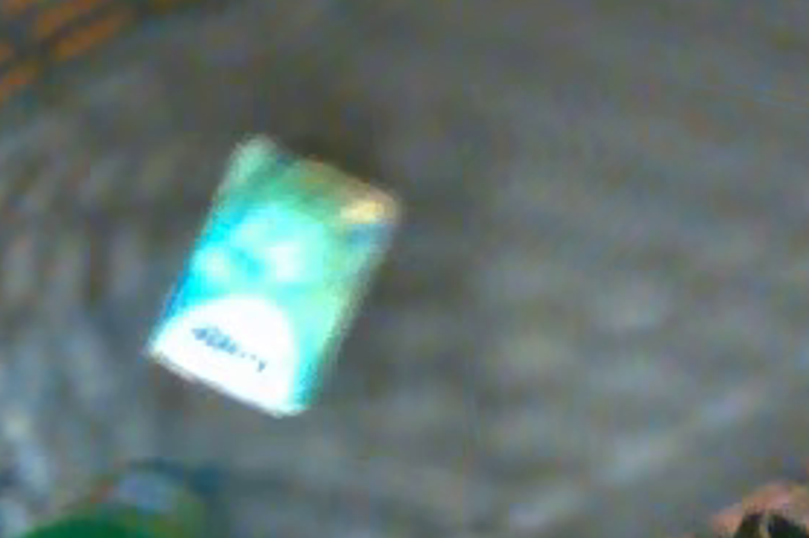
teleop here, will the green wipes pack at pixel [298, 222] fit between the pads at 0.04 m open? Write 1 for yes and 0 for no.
0
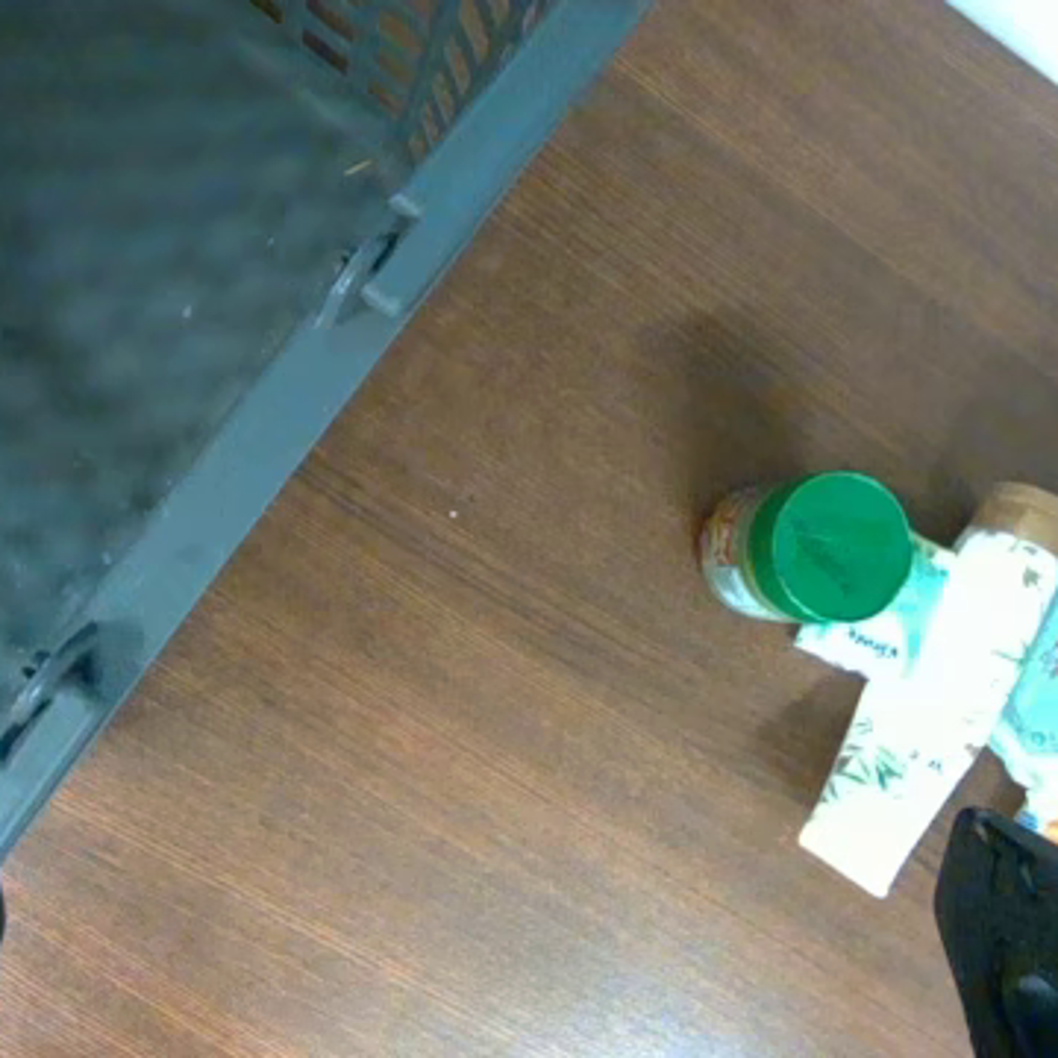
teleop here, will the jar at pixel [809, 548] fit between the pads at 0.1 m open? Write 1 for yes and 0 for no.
1
